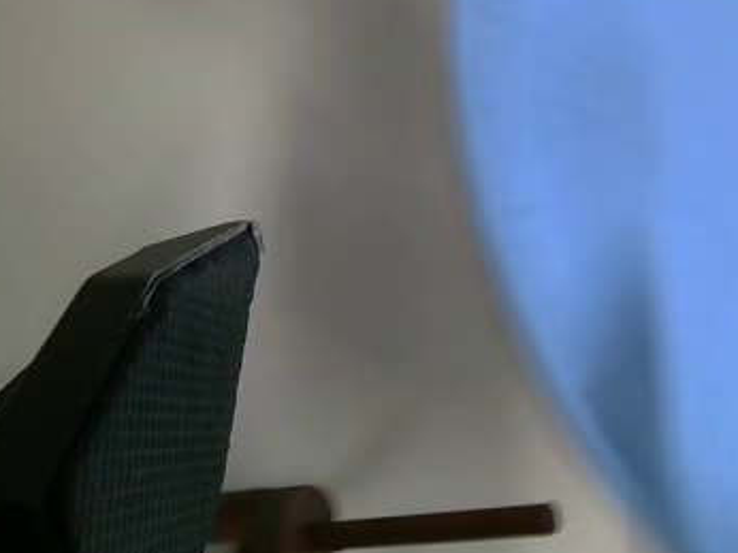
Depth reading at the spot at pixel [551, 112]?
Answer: ~13.3 cm.
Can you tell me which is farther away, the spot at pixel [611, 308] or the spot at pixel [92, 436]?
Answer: The spot at pixel [611, 308].
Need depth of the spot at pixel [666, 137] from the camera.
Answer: ~13.7 cm.
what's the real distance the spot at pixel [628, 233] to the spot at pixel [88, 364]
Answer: ~9.4 cm.
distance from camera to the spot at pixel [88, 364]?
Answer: ~7.0 cm.
